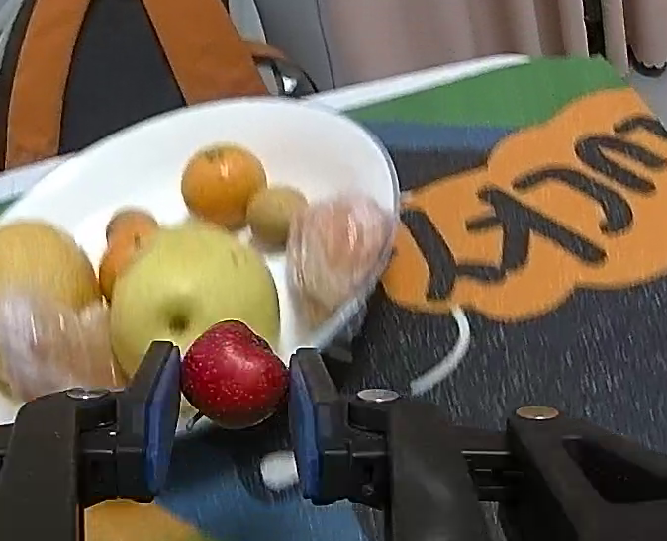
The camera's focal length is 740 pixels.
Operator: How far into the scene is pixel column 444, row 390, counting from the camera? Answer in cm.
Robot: 25
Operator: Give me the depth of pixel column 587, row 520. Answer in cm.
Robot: 7
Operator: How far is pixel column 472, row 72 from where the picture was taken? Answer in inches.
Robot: 16
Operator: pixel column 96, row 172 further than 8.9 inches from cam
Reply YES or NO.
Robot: YES
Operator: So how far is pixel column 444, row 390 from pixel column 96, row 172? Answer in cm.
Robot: 21
